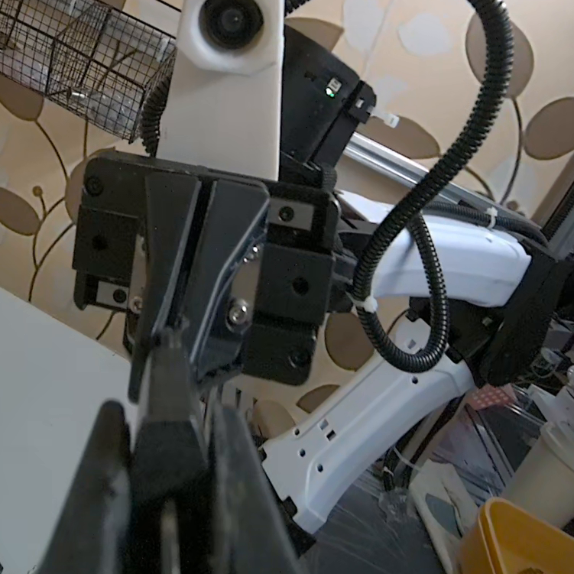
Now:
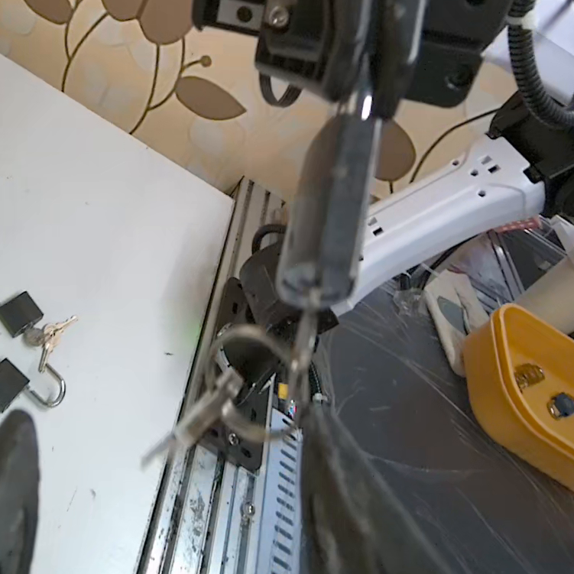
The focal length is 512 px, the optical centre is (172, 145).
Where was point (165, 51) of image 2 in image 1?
hidden
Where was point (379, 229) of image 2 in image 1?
[332, 432]
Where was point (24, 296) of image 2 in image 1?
out of view
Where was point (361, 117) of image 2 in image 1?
moved
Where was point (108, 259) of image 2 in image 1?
hidden
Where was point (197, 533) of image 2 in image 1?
out of view
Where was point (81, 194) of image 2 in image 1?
[46, 415]
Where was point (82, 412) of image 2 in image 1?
out of view
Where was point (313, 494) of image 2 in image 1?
on the gripper
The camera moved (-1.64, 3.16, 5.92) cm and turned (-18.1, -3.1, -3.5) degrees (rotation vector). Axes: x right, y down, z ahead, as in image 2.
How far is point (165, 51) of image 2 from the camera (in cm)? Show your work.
Match in image 1: hidden, so can't triangulate
Depth by eye ≈ 76.1 cm
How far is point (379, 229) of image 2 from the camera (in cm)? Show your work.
Match in image 1: (332, 432)
Lens distortion: small, but non-square pixels can throw off triangulation
Depth by eye ≈ 45.1 cm
